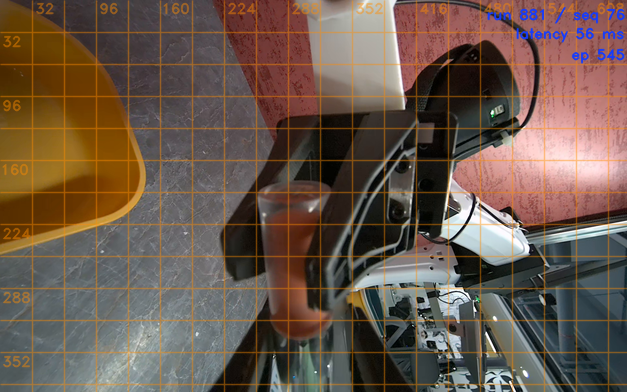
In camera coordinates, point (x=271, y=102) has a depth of 669 mm.
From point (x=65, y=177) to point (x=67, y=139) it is 37 mm.
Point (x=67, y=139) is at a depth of 218 mm.
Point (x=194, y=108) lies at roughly 393 mm from the camera.
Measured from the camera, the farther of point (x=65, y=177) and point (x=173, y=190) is point (x=173, y=190).
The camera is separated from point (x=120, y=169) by 220 mm.
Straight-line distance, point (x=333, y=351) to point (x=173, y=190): 317 mm.
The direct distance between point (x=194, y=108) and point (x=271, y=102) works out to 313 mm.
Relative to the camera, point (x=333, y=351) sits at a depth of 80 mm.
